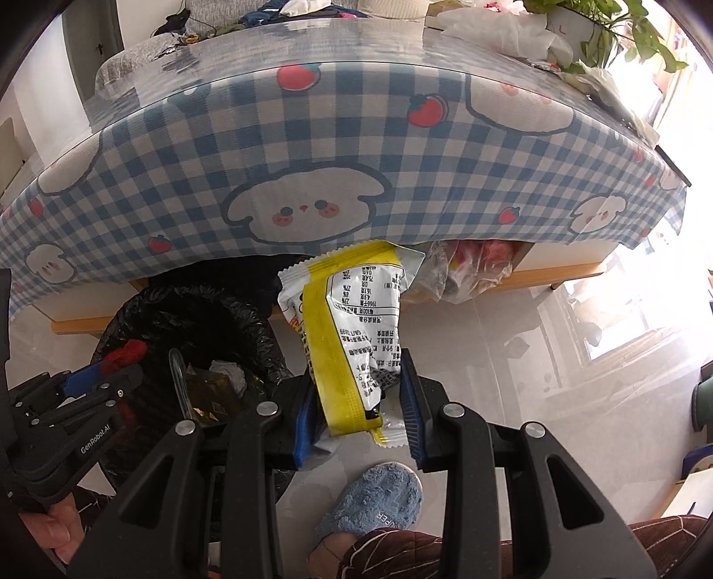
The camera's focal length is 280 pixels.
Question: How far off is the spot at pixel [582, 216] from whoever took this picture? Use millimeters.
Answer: 242

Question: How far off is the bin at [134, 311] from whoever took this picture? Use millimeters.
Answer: 246

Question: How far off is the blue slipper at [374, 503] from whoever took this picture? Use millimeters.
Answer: 332

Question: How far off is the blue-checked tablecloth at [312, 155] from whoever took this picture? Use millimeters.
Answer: 158

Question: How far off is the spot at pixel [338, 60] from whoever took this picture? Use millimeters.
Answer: 115

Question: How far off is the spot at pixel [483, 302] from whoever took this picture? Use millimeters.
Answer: 578

